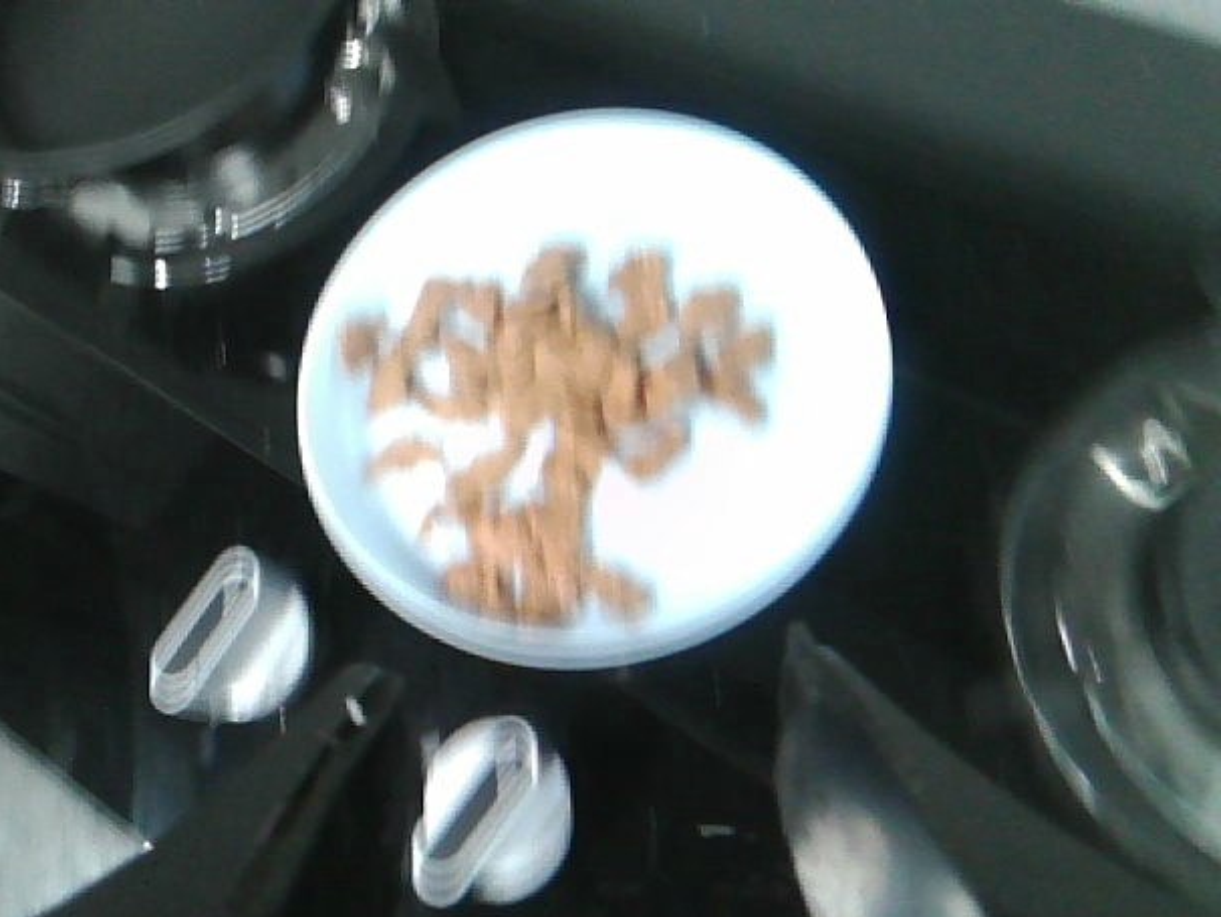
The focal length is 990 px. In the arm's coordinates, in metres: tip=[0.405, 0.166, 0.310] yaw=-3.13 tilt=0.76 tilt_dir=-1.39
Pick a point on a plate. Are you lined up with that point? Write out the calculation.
Plate: at (740, 518)
Going straight down, the gripper lands at: (701, 812)
Offset right in the image: about 0.018 m
Offset up in the image: about 0.082 m
Image right, in the arm's axes = (cos(yaw), sin(yaw)) = (cos(-3.13), sin(-3.13)) = (-1.000, -0.012)
Image up, in the arm's axes = (-sin(yaw), cos(yaw)) = (0.012, -1.000)
Move = offset right * image right + offset up * image up = 0.018 * (-1.000, -0.012) + 0.082 * (0.012, -1.000) = (-0.017, -0.082) m
New position = tip + move = (0.405, 0.166) + (-0.017, -0.082) = (0.388, 0.084) m
Distance to move = sqrt((-0.017)^2 + (-0.082)^2) = 0.084 m
Lined up (within 0.02 m)? 0.084 >= 0.02, so no
